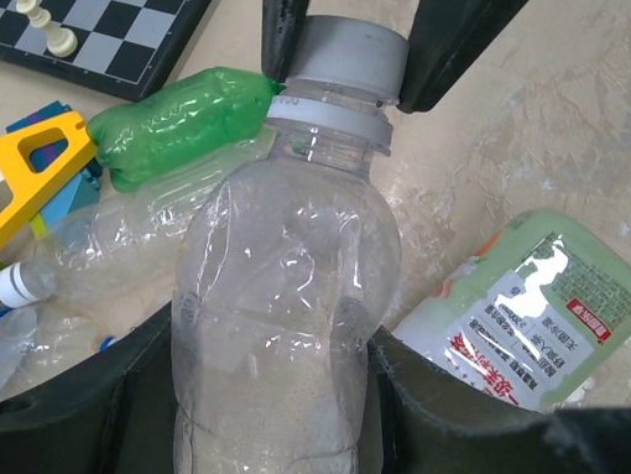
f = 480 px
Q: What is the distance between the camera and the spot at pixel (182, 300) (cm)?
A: It's roughly 10.5 cm from the lens.
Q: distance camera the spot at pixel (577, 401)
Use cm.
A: Its depth is about 29.0 cm.
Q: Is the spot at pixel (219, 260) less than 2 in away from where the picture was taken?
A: No
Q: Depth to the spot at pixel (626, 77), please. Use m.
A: Close to 0.348 m.
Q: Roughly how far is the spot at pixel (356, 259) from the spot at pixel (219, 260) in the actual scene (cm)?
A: They're about 2.9 cm apart.
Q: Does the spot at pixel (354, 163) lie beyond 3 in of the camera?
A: Yes
